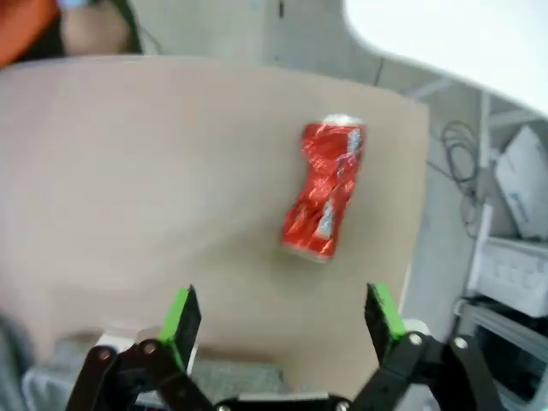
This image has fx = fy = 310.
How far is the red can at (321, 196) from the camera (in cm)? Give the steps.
Physical size ≈ 11.9 cm
Edges: (310, 254), (338, 118)
Size in pixels = √((338 − 310)² + (254 − 118)²) = 139 px
Depth = focal length × physical size / size in pixels = 310 × 11.9 / 139 = 26.5 cm
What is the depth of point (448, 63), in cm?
31.5
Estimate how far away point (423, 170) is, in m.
0.312
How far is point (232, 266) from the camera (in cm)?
30.0
